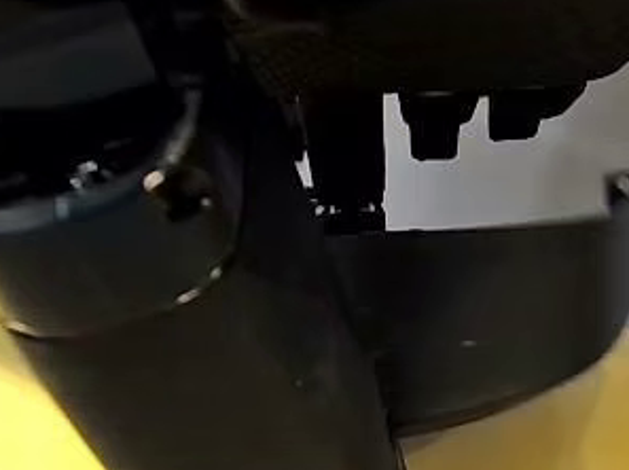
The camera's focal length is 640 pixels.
Which is farther from the spot the photo was taken from, the spot at (136, 422) or the spot at (496, 288)?
A) the spot at (496, 288)
B) the spot at (136, 422)
A
Which is farther from the spot the photo was taken from, the spot at (621, 219) or the spot at (310, 210)?
A) the spot at (310, 210)
B) the spot at (621, 219)
B
How far is the spot at (373, 441) from me, looking through this camera?
A) 116 millimetres
B) 71 millimetres
B
